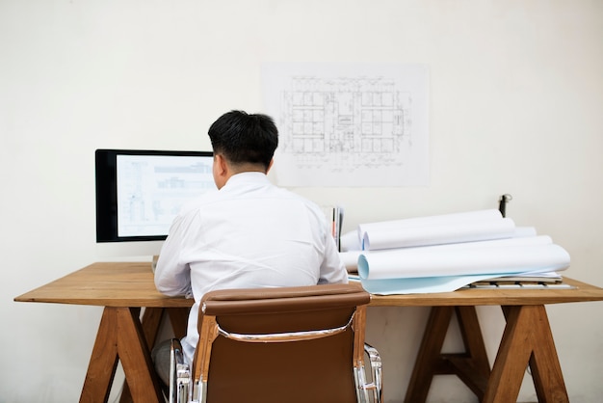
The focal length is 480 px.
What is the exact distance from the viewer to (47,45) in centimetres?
220

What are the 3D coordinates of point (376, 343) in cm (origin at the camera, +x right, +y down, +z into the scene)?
(37, 70, 238)

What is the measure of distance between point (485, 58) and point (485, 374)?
4.82ft

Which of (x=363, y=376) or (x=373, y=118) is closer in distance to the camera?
(x=363, y=376)

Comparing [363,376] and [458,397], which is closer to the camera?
[363,376]

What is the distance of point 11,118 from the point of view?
2205mm

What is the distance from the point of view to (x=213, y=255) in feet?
4.21

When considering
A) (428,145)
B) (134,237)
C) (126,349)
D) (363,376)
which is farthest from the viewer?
(428,145)

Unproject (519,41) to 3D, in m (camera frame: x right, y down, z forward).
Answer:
(1.05, -0.76, 2.32)

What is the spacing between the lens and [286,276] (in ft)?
4.18

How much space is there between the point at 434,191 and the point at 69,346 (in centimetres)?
189

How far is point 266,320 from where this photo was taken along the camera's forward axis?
43.2 inches

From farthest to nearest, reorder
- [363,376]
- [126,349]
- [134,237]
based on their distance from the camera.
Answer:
[134,237] > [126,349] > [363,376]

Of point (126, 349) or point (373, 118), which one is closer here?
point (126, 349)

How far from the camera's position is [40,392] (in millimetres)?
2277

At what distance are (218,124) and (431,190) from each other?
1.25 metres

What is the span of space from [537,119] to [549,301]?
3.46 ft

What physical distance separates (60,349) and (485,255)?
6.39ft

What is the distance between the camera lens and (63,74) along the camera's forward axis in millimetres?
2209

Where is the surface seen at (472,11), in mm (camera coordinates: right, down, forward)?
(814, -905, 2303)

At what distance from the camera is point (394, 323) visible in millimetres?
2385

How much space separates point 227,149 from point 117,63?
3.67 feet

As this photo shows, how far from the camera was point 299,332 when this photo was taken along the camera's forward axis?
113cm
